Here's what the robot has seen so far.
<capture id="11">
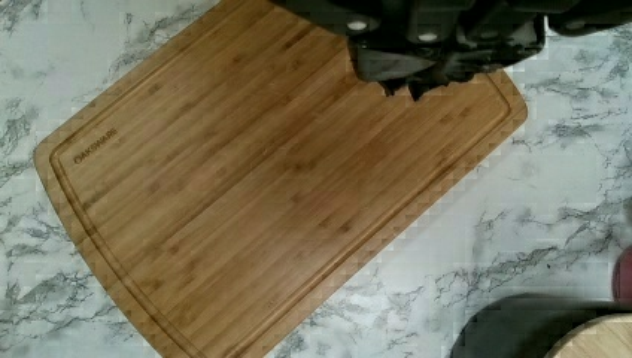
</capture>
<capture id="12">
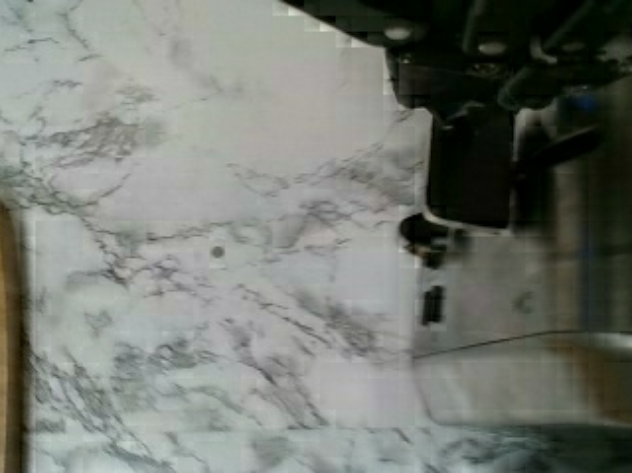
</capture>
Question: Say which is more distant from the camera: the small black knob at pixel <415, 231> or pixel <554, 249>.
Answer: small black knob at pixel <415, 231>

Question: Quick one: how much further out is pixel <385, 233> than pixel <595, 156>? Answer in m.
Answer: 0.167

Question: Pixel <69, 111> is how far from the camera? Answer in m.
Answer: 0.328

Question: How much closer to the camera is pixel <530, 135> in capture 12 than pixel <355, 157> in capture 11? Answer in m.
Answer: 0.254

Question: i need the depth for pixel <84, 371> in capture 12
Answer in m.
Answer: 0.295

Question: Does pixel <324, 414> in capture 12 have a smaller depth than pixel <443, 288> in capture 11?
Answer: Yes

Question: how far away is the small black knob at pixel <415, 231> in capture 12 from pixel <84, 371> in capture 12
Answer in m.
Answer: 0.169

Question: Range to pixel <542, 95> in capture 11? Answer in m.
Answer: 0.461

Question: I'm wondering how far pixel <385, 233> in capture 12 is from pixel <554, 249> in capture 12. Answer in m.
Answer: 0.164

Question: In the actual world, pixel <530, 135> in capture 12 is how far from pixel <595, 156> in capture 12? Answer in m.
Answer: 0.026

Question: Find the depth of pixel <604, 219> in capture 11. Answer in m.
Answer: 0.437

